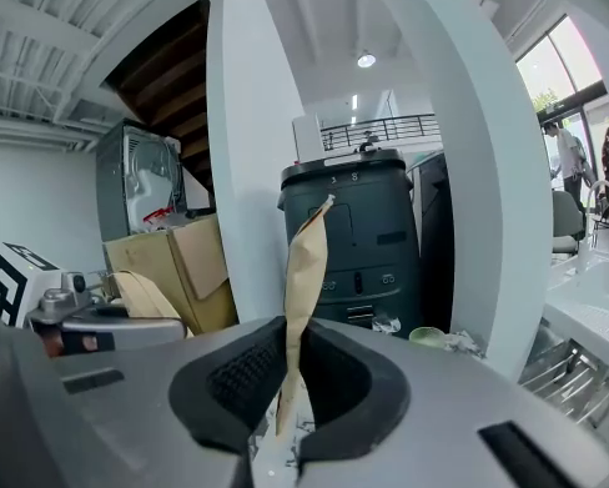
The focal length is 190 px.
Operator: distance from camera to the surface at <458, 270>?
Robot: 55.1 centimeters
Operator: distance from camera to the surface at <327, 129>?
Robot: 491.2 centimeters
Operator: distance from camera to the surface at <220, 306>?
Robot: 72.5 centimeters
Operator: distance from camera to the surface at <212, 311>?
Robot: 68.2 centimeters
